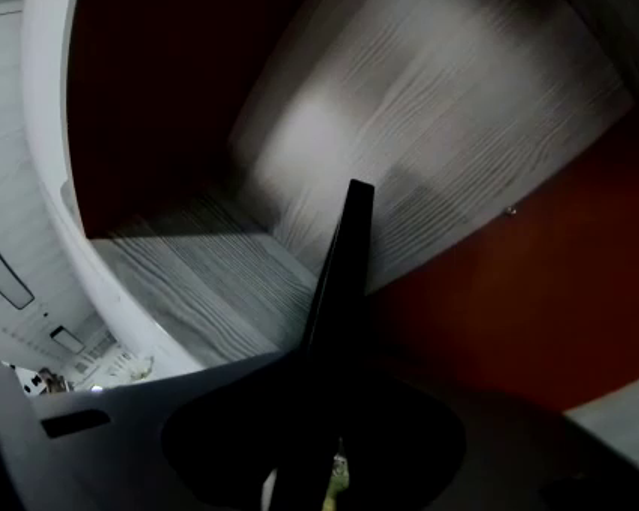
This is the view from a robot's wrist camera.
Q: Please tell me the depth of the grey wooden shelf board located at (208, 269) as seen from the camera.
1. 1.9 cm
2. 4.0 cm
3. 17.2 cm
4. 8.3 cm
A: 3
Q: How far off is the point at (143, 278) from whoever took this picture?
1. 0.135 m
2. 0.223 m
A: 1
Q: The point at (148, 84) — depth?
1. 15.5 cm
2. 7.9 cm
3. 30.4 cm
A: 2
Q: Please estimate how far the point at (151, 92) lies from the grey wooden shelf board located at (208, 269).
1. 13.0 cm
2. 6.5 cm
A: 1
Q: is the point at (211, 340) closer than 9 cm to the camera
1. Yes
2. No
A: 2
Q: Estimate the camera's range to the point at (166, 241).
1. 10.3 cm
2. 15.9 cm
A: 2
